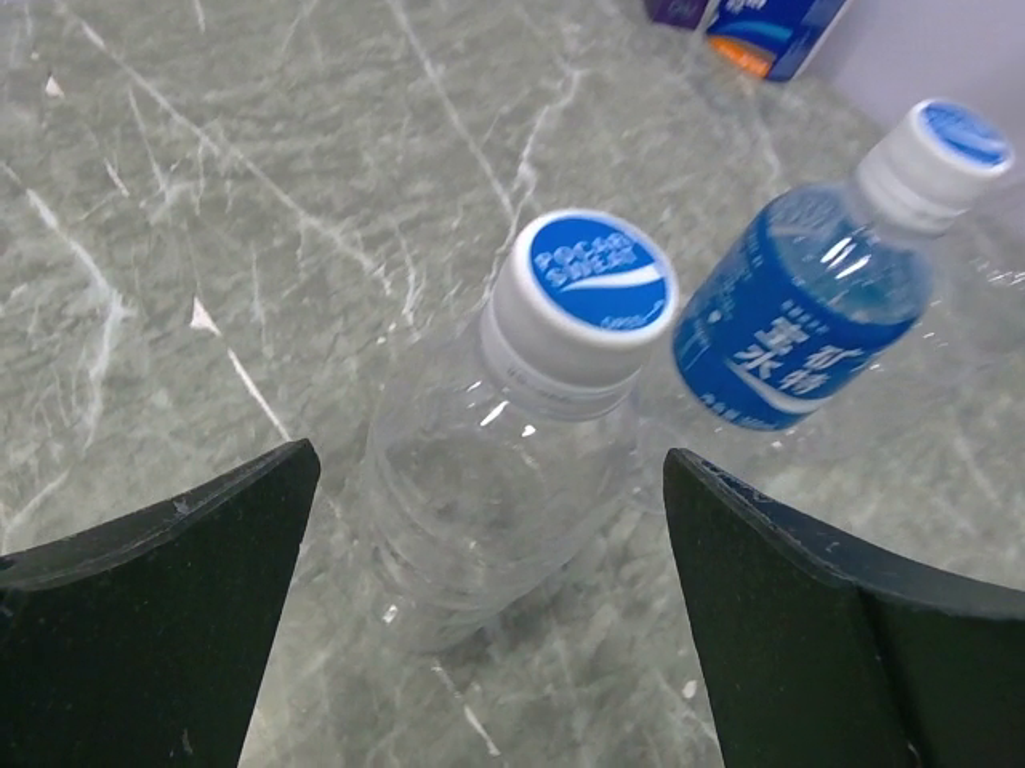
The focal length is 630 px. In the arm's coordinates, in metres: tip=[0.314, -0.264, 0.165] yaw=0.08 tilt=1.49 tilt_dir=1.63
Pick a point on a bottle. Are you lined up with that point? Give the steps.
Bottle: pixel (827, 279)
Going straight down, the gripper lands at: (485, 462)
Offset right in the image ~ 0.098 m
Offset up in the image ~ 0.063 m
Image right, in the arm's axes = (cos(yaw), sin(yaw)) = (cos(0.08), sin(0.08)) = (0.997, 0.080)
Image up, in the arm's axes = (-sin(yaw), cos(yaw)) = (-0.080, 0.997)
Move = offset right * image right + offset up * image up = 0.098 * (0.997, 0.080) + 0.063 * (-0.080, 0.997) = (0.093, 0.071) m
Target = tip + move = (0.314, -0.264) + (0.093, 0.071) = (0.407, -0.193) m
Distance to move = sqrt(0.093**2 + 0.071**2) = 0.117 m
Lined up (within 0.02 m)? 0.117 >= 0.02, so no
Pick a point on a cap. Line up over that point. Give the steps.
Cap: pixel (945, 156)
Going straight down, the gripper lands at: (485, 462)
Offset right in the image ~ 0.106 m
Offset up in the image ~ 0.071 m
Image right, in the arm's axes = (cos(yaw), sin(yaw)) = (cos(0.08), sin(0.08)) = (0.997, 0.080)
Image up, in the arm's axes = (-sin(yaw), cos(yaw)) = (-0.080, 0.997)
Move = offset right * image right + offset up * image up = 0.106 * (0.997, 0.080) + 0.071 * (-0.080, 0.997) = (0.100, 0.079) m
Target = tip + move = (0.314, -0.264) + (0.100, 0.079) = (0.414, -0.185) m
Distance to move = sqrt(0.100**2 + 0.079**2) = 0.127 m
Lined up before moving (within 0.02 m)? 0.127 >= 0.02, so no
